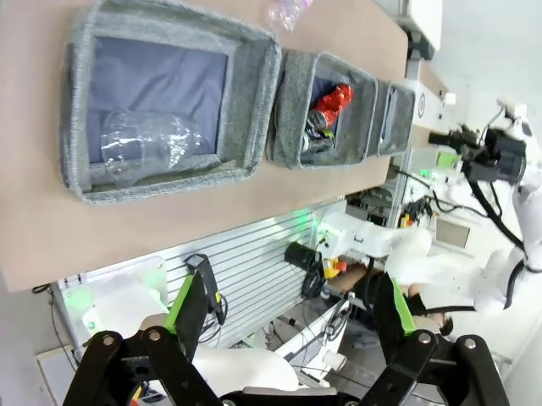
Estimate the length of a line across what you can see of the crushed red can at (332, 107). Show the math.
True span ≈ 5.0 cm
Opposite edges: (321, 98), (339, 113)
Span in pixels = √((339 - 321)² + (113 - 98)²) = 23 px
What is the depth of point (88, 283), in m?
0.504
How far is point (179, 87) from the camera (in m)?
0.390
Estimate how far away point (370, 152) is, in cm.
80.5
